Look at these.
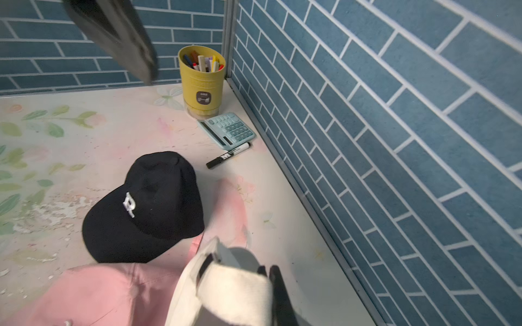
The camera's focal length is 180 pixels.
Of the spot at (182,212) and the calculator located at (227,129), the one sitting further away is the calculator located at (227,129).
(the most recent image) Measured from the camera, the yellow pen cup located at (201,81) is 47.3cm away.
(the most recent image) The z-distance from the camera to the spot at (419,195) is 30.5cm.
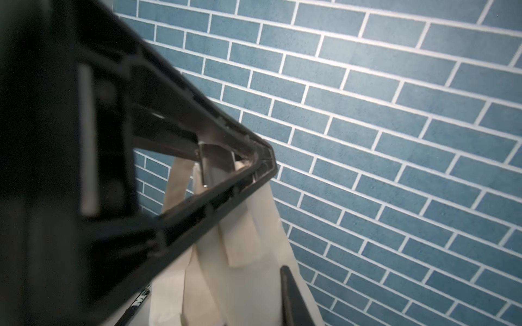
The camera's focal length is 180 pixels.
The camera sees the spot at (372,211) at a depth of 38.3cm.
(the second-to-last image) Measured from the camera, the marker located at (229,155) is 53.1cm away.
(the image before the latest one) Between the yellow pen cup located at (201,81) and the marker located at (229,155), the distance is 19.4cm.
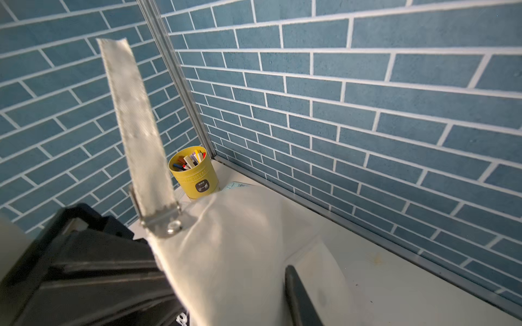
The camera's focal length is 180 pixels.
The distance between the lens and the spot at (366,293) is 38.9cm.
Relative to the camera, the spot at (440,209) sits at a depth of 33.7cm.
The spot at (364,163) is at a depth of 38.3cm.
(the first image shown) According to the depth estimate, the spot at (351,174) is 40.2cm from the camera.
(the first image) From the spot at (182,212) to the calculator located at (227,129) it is 28.9cm.
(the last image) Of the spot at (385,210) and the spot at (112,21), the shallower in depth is the spot at (385,210).
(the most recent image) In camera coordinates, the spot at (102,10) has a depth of 47.0cm.
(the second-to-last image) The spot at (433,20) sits 30.2cm from the camera.
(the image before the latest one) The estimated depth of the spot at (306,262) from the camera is 45.6cm.
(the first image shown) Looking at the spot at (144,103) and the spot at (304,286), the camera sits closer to the spot at (304,286).
